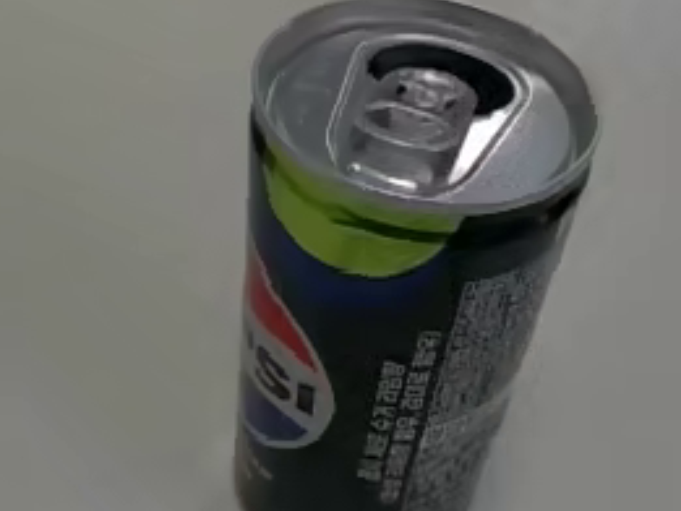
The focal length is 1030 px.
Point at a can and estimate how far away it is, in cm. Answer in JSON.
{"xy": [408, 209], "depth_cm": 13.7}
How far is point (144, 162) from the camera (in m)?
0.295
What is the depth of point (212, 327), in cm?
25.5
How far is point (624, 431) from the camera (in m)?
0.244
